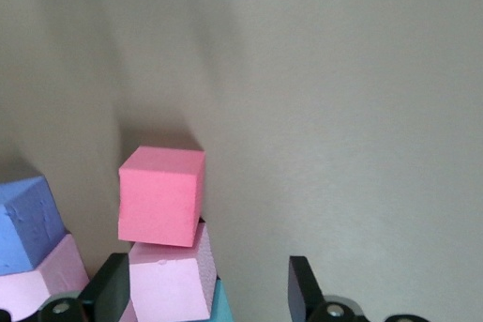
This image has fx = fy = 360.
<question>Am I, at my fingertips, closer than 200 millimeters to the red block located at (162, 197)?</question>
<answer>Yes</answer>
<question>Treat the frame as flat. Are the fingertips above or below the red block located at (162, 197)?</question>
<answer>Below</answer>
